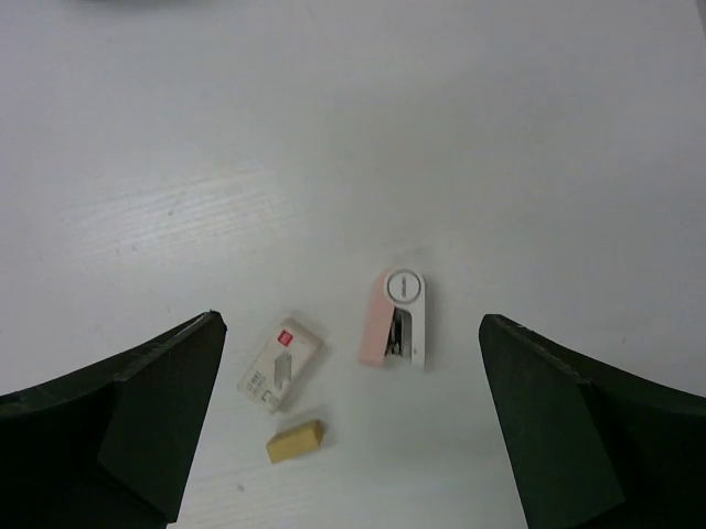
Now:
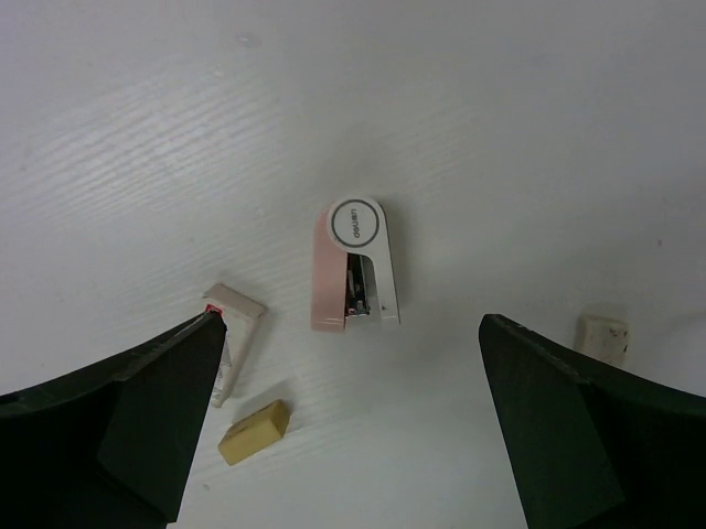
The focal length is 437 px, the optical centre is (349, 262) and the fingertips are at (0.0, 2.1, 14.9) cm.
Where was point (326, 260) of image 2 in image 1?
[378, 310]
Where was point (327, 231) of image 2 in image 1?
[383, 289]
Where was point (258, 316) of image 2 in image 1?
[318, 346]
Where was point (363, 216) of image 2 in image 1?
[410, 282]
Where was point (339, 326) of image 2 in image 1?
[379, 362]
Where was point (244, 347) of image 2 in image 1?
[303, 368]
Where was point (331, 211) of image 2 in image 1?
[388, 275]
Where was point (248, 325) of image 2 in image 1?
[310, 351]
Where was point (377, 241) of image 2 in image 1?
[418, 302]
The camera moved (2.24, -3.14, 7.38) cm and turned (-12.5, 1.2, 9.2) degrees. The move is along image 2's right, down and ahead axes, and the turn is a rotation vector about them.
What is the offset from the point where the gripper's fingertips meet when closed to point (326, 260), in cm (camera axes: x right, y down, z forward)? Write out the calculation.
Same point in image 1: (378, 310)
Lens distortion: small
With the camera's turn undone = (378, 310) rotated by (12.5, -1.2, -9.2) degrees = (368, 210)
Shift in y = 210 - 260 = -50 px
Pixels from centre = 210 - 262 = -52 px
Depth = (focal length * move down - pixels from centre * move ahead) / shift = (437 * (-3.14) - (-52) * 7.38) / (-50) = (-1372.18 - (-383.76)) / (-50) = -988.42 / (-50) = 19.8 cm
Right of the camera = (x - centre x) * depth / focal length = (326 - 349) * 19.8 / 437 = -1.0 cm
Down from the camera = (y - centre y) * depth / focal length = (260 - 262) * 19.8 / 437 = -0.1 cm
Offset = (right, down, depth) - fingertips = (-1.0, -0.1, 19.8) - (0.0, 2.1, 14.9) = (-1.0, -2.2, 4.9) cm
Between the fingers? no
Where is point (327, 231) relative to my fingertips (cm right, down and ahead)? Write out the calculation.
Same point in image 1: (383, 289)
Lens distortion: small
With the camera's turn undone = (383, 289) rotated by (12.5, -1.2, -9.2) degrees = (370, 188)
Shift in x = 370 - 327 = 43 px
Pixels from centre = 370 - 349 = 21 px
Depth = (focal length * move right - pixels from centre * move ahead) / shift = (437 * 2.24 - 21 * 7.38) / 43 = (978.88 - 154.98) / 43 = 823.9 / 43 = 19.2 cm
Right of the camera = (x - centre x) * depth / focal length = (327 - 349) * 19.2 / 437 = -1.0 cm
Down from the camera = (y - centre y) * depth / focal length = (231 - 262) * 19.2 / 437 = -1.4 cm
Offset = (right, down, depth) - fingertips = (-1.0, -1.4, 19.2) - (0.0, 2.1, 14.9) = (-1.0, -3.5, 4.3) cm
Between the fingers? no
